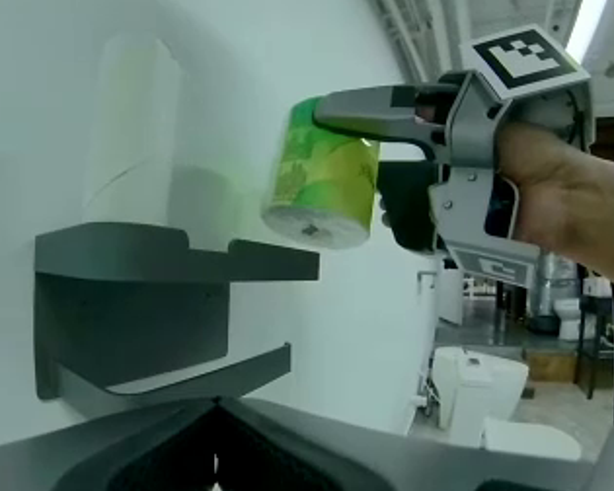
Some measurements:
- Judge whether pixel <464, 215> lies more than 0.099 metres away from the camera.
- Yes
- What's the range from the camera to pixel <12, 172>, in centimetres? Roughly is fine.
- The depth of pixel <12, 172> is 10 centimetres.
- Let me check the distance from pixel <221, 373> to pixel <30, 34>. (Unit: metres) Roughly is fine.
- Between pixel <221, 373> and pixel <30, 34>, the distance is 0.23 metres.
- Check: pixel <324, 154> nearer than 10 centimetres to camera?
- No
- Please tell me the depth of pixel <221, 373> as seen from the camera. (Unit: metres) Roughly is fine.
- The distance from the camera to pixel <221, 373> is 0.14 metres.
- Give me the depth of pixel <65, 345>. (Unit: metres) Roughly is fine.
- In camera coordinates, pixel <65, 345> has a depth of 0.12 metres.
